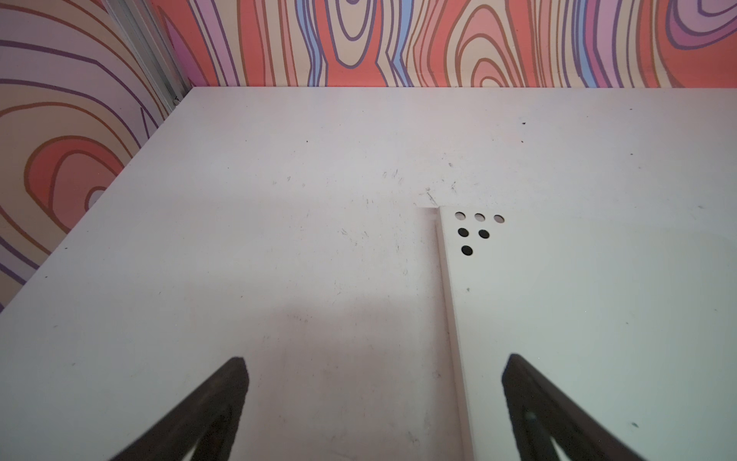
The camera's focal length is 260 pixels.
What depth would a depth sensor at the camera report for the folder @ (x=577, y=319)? 0.167 metres
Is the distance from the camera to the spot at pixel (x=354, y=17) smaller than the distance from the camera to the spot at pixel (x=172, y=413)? No
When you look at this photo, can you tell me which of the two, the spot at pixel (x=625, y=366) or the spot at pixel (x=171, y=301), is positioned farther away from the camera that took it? The spot at pixel (x=171, y=301)
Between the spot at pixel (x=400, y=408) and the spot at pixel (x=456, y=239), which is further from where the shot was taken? The spot at pixel (x=456, y=239)
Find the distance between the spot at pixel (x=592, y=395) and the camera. 0.142 metres
